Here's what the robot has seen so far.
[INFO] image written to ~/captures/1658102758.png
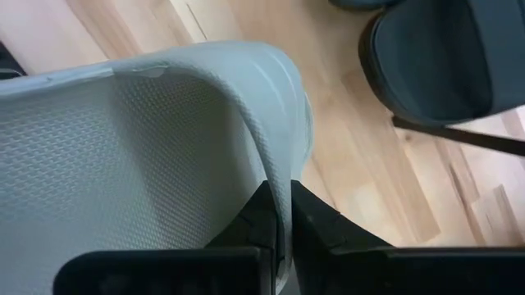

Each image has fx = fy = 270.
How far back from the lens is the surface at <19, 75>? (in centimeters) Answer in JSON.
{"value_cm": 22.7}
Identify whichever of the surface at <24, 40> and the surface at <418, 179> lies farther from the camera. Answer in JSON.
{"value": "surface at <418, 179>"}
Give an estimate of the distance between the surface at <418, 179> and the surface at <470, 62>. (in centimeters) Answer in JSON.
{"value_cm": 15.0}
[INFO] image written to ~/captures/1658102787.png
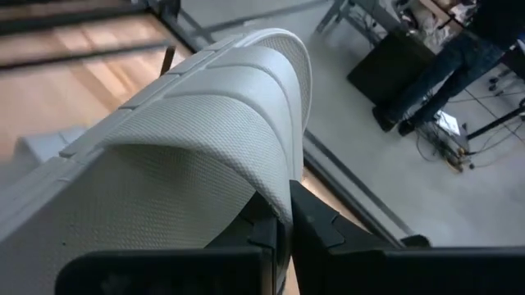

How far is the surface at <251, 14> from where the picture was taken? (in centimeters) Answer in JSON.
{"value_cm": 264.9}
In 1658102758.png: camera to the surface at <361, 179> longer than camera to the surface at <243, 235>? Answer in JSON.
{"value": true}
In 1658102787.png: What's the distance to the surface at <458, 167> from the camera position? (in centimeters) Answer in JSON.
{"value_cm": 308.4}
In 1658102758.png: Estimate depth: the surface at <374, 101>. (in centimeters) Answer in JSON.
{"value_cm": 27.3}
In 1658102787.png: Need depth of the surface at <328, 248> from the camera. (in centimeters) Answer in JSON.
{"value_cm": 6.0}
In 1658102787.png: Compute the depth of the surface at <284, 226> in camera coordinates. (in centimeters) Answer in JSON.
{"value_cm": 7.7}
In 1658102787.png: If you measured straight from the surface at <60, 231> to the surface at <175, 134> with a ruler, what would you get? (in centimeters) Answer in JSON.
{"value_cm": 5.9}
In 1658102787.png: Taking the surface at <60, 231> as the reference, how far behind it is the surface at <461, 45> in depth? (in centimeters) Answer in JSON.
{"value_cm": 216.6}
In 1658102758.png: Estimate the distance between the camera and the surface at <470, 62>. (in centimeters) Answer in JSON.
{"value_cm": 18.3}
